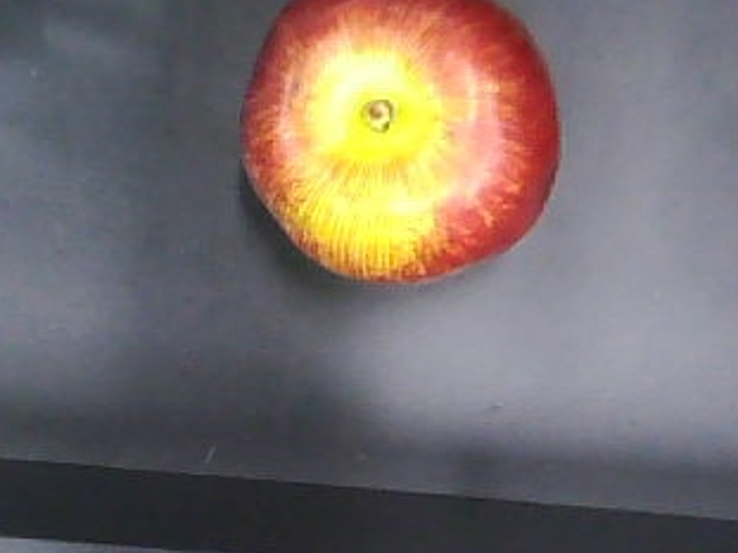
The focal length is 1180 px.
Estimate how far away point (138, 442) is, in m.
0.344
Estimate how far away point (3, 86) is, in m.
0.342
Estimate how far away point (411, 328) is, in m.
0.336
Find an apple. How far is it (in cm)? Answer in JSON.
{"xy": [402, 138], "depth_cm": 25.5}
